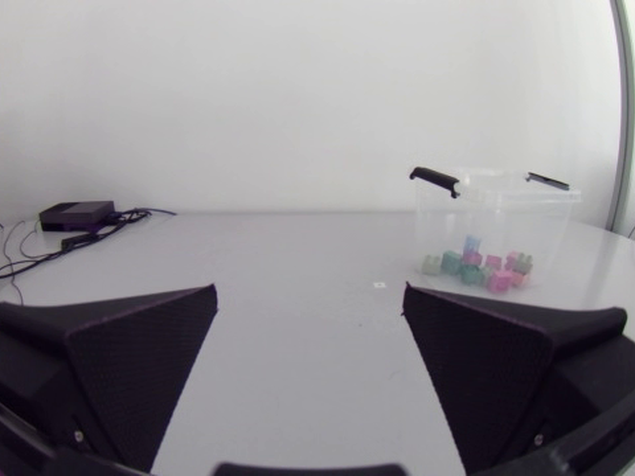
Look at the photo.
Let me check the distance from the point at column 488, row 64 to the point at column 398, row 320. Give it in m. Reply in plain English.
Answer: They're about 0.793 metres apart.
Please determine how far apart the point at column 192, row 328 and the point at column 483, row 77 are. Give it in m. Reply in plain English.
Answer: They're about 0.943 metres apart.
Does the point at column 163, row 331 lie farther from the camera than the point at column 488, row 64? Return a boolean.
Answer: False
The point at column 398, row 320 — depth, in m? Reply in plain English.
Answer: 0.381 metres.
Which of the point at column 483, row 53 and the point at column 192, row 328 is the camera farther from? Reply in plain English.
Answer: I'd go with the point at column 483, row 53.
